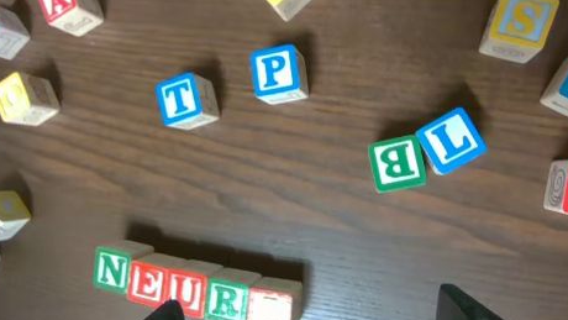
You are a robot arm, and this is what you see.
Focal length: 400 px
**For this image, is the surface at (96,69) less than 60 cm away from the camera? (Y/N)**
Y.

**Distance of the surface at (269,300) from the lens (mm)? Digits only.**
256

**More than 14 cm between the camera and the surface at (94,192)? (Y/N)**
Y.

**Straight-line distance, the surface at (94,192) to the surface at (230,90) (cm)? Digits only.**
14.2

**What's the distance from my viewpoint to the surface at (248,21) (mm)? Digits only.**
299

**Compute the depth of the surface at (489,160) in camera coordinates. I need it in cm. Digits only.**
25.2

